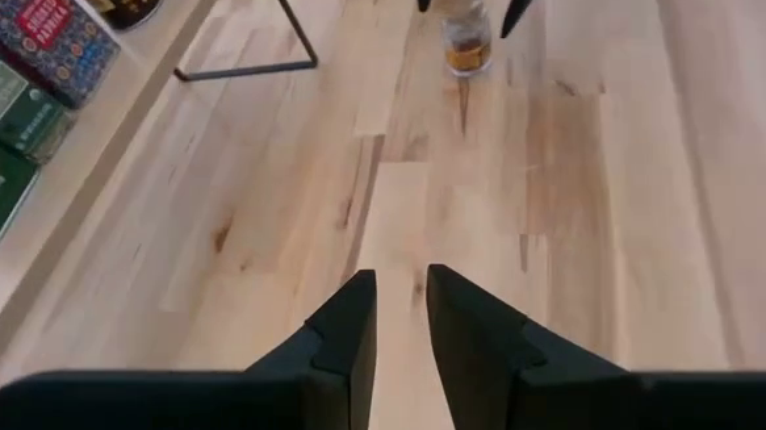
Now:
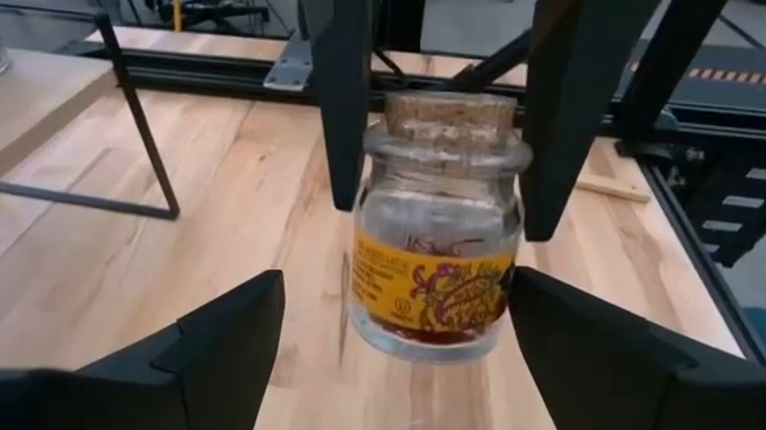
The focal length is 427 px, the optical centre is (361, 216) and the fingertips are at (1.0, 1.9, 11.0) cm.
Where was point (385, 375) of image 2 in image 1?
[503, 132]
